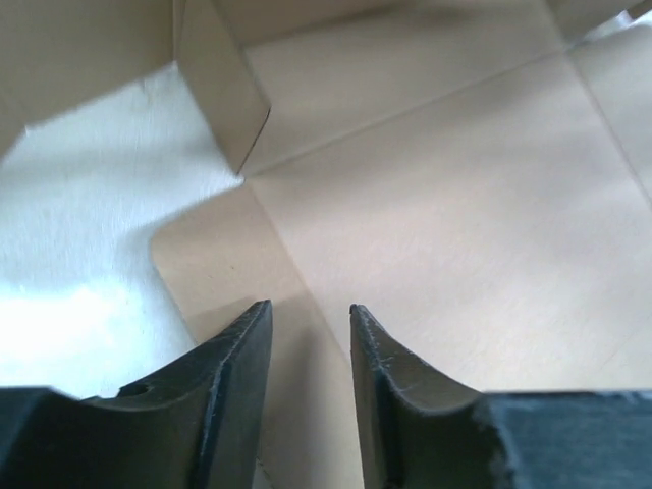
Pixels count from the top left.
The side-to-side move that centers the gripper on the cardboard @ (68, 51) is 0.082 m left.
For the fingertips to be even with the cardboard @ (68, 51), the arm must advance 0.060 m.
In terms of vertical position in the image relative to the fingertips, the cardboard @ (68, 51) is further up.
